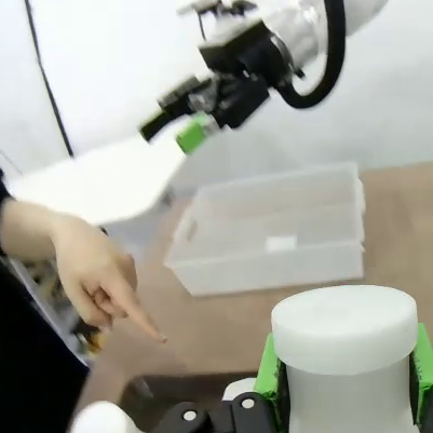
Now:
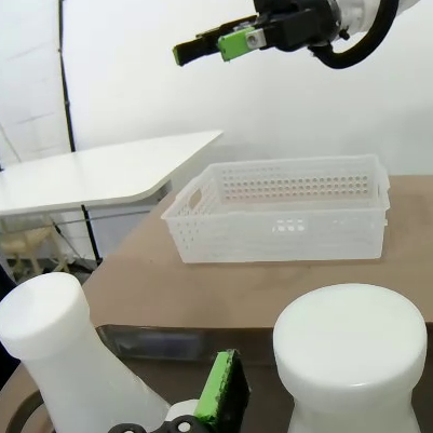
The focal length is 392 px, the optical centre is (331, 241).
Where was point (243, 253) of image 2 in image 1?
[241, 285]
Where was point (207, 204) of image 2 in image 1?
[204, 229]
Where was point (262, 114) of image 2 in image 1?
hidden
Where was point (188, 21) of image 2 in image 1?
[161, 16]
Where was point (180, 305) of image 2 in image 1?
[194, 340]
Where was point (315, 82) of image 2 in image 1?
hidden
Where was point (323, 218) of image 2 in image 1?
[306, 253]
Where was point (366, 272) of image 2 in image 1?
hidden
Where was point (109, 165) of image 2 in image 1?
[107, 175]
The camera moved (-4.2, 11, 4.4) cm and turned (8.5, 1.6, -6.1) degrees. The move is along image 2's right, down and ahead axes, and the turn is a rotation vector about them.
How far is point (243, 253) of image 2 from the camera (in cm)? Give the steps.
Match in image 1: (241, 285)
Lens distortion: small
Corrected for the turn = (241, 285) rotated by (-8.5, -1.6, 6.1) degrees = (219, 335)
Shift in y = 335 - 253 = 82 px
Pixels from centre = 335 - 241 = 94 px
Depth = (focal length · move down - pixels from centre · move ahead) / shift = (392 · 11 - 94 · 4.4) / 82 = (4312 - 413.6) / 82 = 3898.4 / 82 = 47.5 cm
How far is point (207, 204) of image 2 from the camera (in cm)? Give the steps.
Match in image 1: (204, 229)
Lens distortion: small
Corrected for the turn = (204, 229) rotated by (-8.5, -1.6, 6.1) degrees = (190, 273)
Shift in y = 273 - 204 = 69 px
Pixels from centre = 273 - 241 = 32 px
Depth = (focal length · move down - pixels from centre · move ahead) / shift = (392 · 11 - 32 · 4.4) / 69 = (4312 - 140.8) / 69 = 4171.2 / 69 = 60.5 cm
